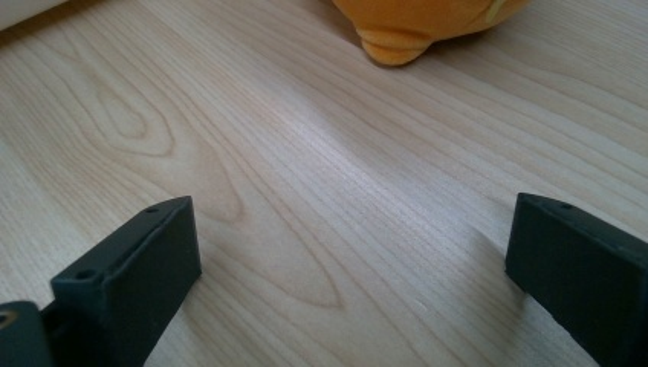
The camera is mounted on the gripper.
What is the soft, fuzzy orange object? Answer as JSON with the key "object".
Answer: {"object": "plush toy"}
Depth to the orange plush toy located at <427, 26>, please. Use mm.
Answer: 116 mm
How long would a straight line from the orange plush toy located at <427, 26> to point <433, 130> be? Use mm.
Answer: 36 mm
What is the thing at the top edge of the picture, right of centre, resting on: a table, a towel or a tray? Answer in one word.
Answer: Table
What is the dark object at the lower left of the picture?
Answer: It is one of the gripper's fingers.
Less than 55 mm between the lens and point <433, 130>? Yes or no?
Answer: no
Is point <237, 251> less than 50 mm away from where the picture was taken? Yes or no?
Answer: no
